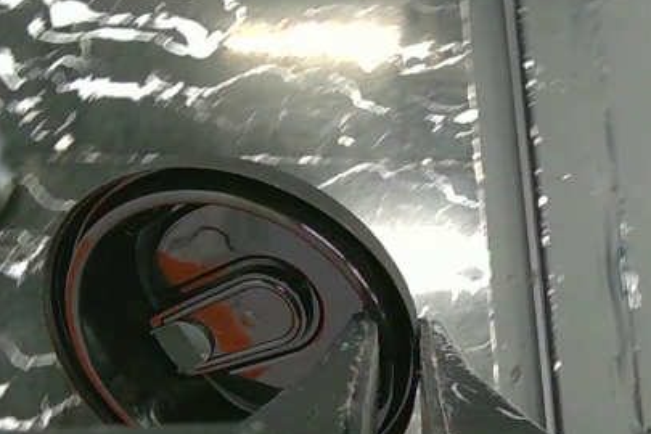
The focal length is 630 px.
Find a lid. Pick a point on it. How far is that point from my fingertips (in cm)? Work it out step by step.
Where the fingertips would meet: at (404, 336), depth ≈ 14.9 cm
Lid: at (204, 290), depth ≈ 15.5 cm
Forward = object depth - fingertip depth = 15.5 - 14.9 = 0.6 cm
Right of the fingertips ≈ -4.9 cm
Down from the fingertips ≈ -1.1 cm
Straight-line distance = sqrt(forward^2 + right^2 + down^2) = sqrt(0.6^2 + (-4.9)^2 + (-1.1)^2) = 5.1 cm
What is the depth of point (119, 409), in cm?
15.8
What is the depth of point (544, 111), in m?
0.446
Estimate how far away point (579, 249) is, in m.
0.438
